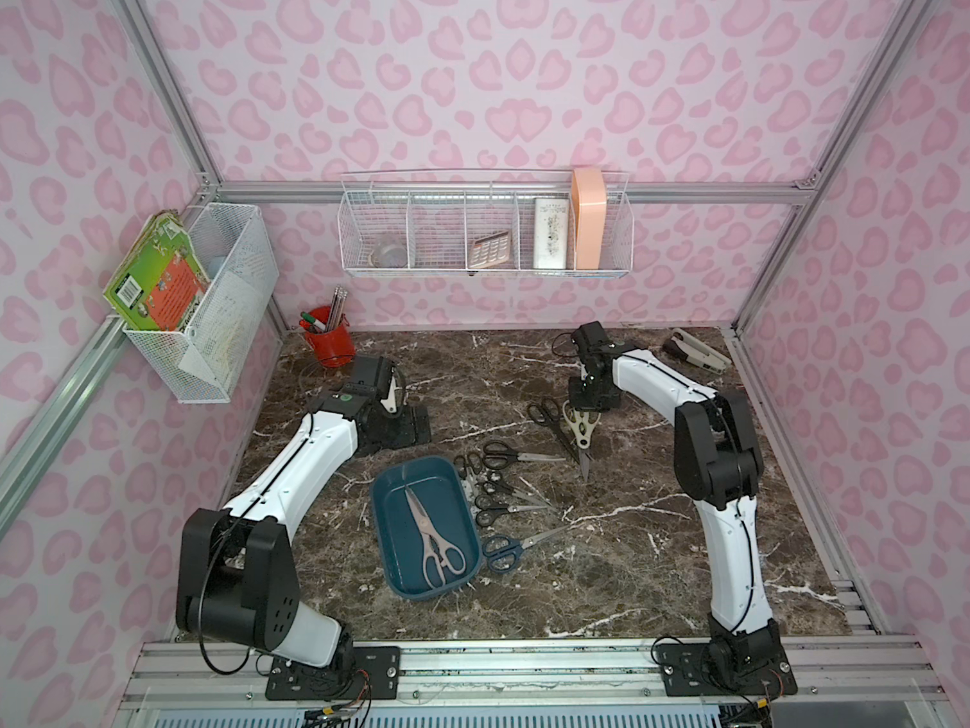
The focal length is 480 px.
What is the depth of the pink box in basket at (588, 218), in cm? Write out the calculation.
Edges: (588, 166), (588, 270)
Real span ≈ 18.5 cm
Span in pixels = 270 − 166 = 104 px
Depth = focal length × real span / span in pixels = 480 × 18.5 / 104 = 85.4 cm
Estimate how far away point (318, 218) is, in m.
1.04
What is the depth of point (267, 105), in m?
0.86
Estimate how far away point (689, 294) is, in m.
1.21
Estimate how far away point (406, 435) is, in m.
0.80
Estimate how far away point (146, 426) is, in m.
0.80
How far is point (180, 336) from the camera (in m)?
0.70
